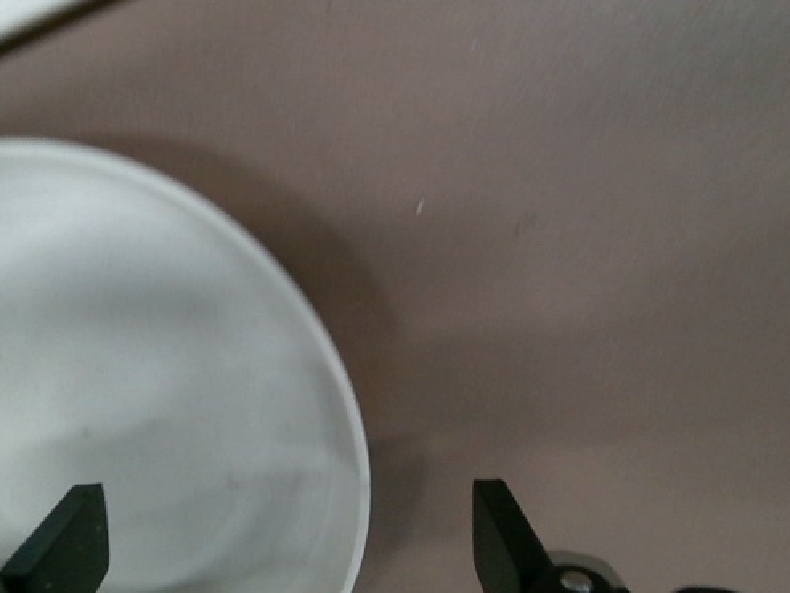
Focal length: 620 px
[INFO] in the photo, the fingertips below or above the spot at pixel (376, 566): above
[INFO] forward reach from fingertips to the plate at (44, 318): 5.0 centimetres
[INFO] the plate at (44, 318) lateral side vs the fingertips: left
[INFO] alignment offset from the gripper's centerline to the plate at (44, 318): 8.5 centimetres left and 3.7 centimetres up
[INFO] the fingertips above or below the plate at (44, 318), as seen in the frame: below
